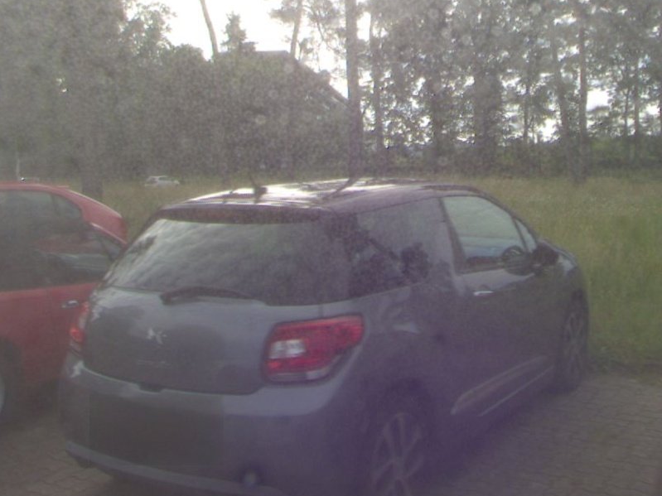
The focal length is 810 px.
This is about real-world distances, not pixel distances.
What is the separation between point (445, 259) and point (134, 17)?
14302mm

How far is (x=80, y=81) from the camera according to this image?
1792 cm

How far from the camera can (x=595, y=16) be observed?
53465mm

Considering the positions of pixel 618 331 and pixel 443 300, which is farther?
pixel 618 331

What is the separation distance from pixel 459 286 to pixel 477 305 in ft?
0.53

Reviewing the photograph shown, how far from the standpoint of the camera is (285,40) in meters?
61.3

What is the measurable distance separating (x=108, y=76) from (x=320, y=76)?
45223 millimetres

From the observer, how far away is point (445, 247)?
13.0ft

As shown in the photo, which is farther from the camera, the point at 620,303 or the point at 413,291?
the point at 620,303

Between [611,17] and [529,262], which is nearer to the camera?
[529,262]

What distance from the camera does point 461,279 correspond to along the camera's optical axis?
13.2ft

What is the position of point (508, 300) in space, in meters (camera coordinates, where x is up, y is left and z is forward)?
(-0.27, -0.95, 4.36)

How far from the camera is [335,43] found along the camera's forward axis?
5998 centimetres

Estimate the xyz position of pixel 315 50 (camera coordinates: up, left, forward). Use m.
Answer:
(14.00, 1.12, 59.32)

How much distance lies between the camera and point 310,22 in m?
61.1

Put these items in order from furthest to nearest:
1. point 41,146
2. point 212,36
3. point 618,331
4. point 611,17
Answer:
point 611,17 > point 212,36 > point 41,146 > point 618,331

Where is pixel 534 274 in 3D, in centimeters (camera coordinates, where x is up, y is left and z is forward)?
(-15, -122, 482)

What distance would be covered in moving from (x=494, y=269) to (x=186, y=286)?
1.87 meters

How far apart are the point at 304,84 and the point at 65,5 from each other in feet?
131

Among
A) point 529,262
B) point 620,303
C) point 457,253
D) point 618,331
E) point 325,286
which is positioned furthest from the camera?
point 620,303

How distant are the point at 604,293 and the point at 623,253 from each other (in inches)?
90.0

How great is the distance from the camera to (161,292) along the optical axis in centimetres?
344

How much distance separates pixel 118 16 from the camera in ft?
54.2
